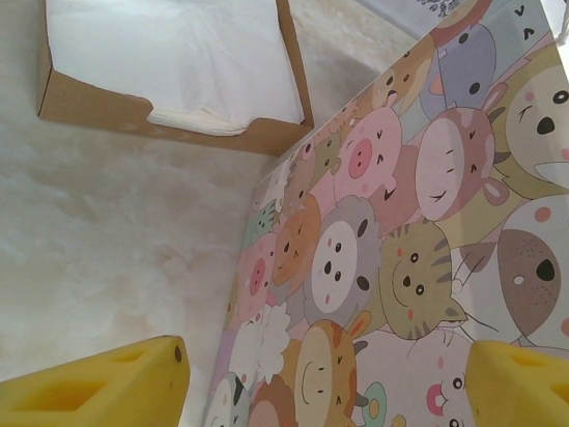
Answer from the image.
How far left/right must the TCP travel to sit in line with the bag located at column 443, row 219 in inches? Roughly is fine. Number only. Use signs: + is right. 2
What's the approach distance from the fingertips to the bag located at column 443, row 219 in inches? Roughly is fine. Number only. 3
